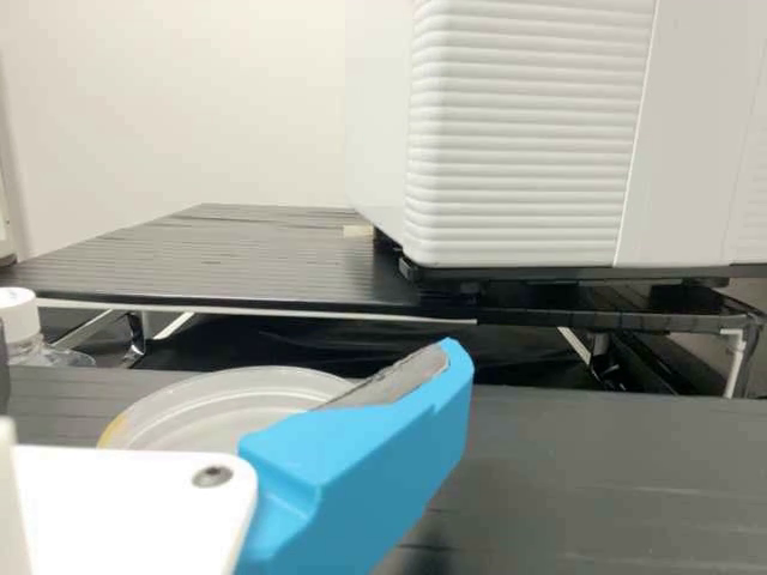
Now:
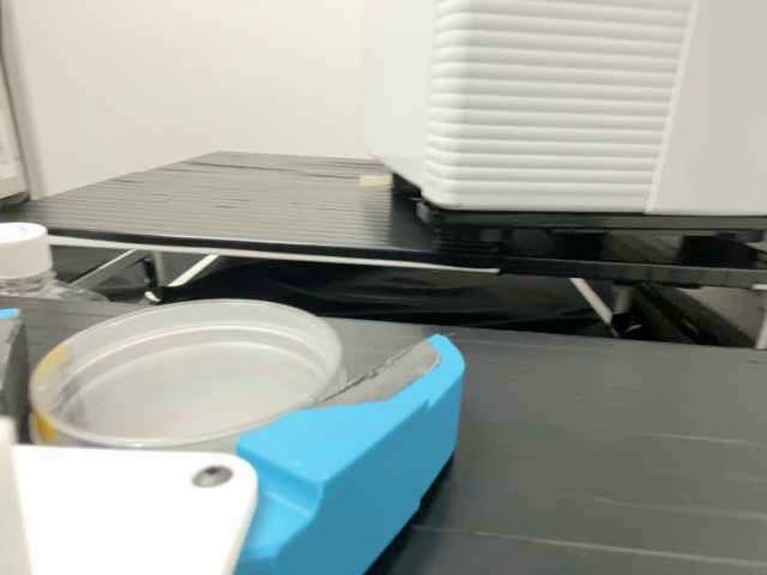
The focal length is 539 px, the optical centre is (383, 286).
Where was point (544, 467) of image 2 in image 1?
[522, 524]
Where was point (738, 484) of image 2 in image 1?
[701, 534]
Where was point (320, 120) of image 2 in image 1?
[303, 172]
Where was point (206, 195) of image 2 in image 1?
[193, 251]
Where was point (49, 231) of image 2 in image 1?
[39, 294]
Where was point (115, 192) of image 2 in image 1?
[103, 250]
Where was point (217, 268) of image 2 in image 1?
[202, 319]
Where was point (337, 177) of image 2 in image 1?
[321, 229]
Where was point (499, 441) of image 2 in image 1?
[479, 499]
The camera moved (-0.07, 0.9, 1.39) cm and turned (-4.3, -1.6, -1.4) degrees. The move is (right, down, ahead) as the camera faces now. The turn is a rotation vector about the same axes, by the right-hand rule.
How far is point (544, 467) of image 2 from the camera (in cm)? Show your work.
In image 1: (522, 524)
Lens distortion: small
Corrected for the turn = (522, 524) rotated by (4.3, 1.6, 1.4) degrees = (529, 482)
Shift in x = 529 - 544 = -15 px
Pixels from centre = 529 - 383 = 146 px
Depth = (focal length · move right - pixels from centre · move ahead) / shift = (539 · (-0.07) - 146 · 1.39) / (-15) = (-37.73 - 202.94) / (-15) = -240.67 / (-15) = 16.0 cm
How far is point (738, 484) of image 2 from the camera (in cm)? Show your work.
In image 1: (701, 534)
Lens distortion: small
Corrected for the turn = (701, 534) rotated by (4.3, 1.6, 1.4) degrees = (706, 498)
Shift in x = 706 - 738 = -32 px
Pixels from centre = 706 - 383 = 323 px
Depth = (focal length · move right - pixels from centre · move ahead) / shift = (539 · (-0.07) - 323 · 1.39) / (-32) = (-37.73 - 448.97) / (-32) = -486.7 / (-32) = 15.2 cm
